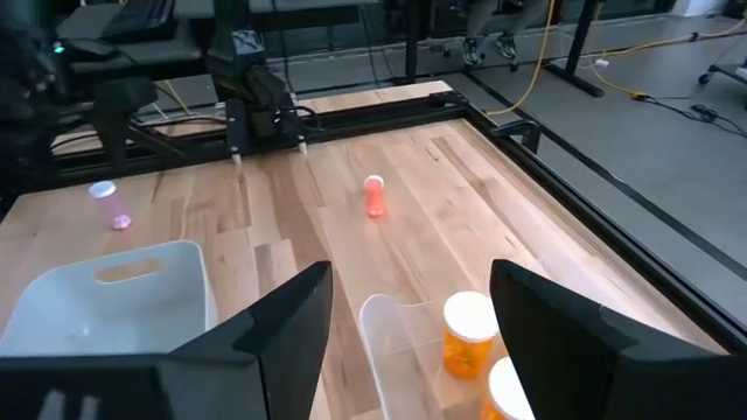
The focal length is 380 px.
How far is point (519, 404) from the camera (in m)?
0.246
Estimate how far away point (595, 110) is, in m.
2.777
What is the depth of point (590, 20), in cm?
294.8
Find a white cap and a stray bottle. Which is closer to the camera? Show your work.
White cap: at (468, 307), depth ≈ 30.8 cm
Stray bottle: at (102, 190), depth ≈ 45.0 cm
Comparison: 30.8 < 45.0
Closer: white cap
